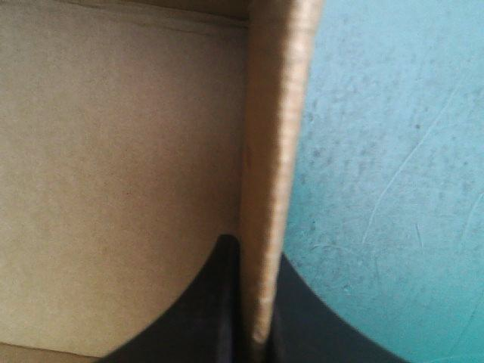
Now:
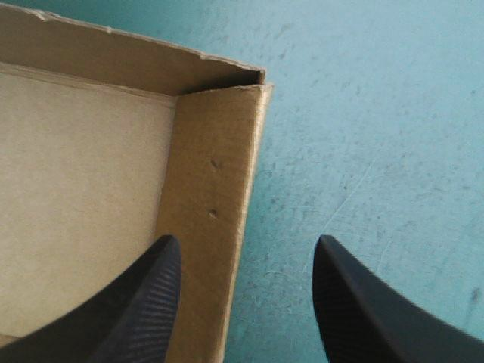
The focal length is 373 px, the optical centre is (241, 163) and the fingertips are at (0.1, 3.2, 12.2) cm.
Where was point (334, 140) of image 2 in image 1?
[400, 60]
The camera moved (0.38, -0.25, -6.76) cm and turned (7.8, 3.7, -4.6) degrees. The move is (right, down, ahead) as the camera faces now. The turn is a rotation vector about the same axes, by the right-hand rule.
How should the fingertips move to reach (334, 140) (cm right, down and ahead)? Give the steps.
Same point in image 1: (400, 60)
Lens distortion: small
Without the rotation = (400, 60) rotated by (-7.8, -3.7, 4.6) degrees = (374, 126)
Parallax in x = 374 - 334 = 40 px
Pixels from centre = 374 - 241 = 133 px
Depth = (focal length * move right - pixels from centre * move ahead) / parallax = (373 * 0.38 - 133 * (-6.76)) / 40 = (141.74 - (-899.08)) / 40 = 1040.82 / 40 = 26.0 cm
Right of the camera = (x - centre x) * depth / focal length = (334 - 241) * 26.0 / 373 = 6.5 cm
Down from the camera = (y - centre y) * depth / focal length = (140 - 163) * 26.0 / 373 = -1.6 cm
Offset = (right, down, depth) - fingertips = (6.5, -1.6, 26.0) - (0.1, 3.2, 12.2) = (6.4, -4.8, 13.8) cm
Between the fingers? no
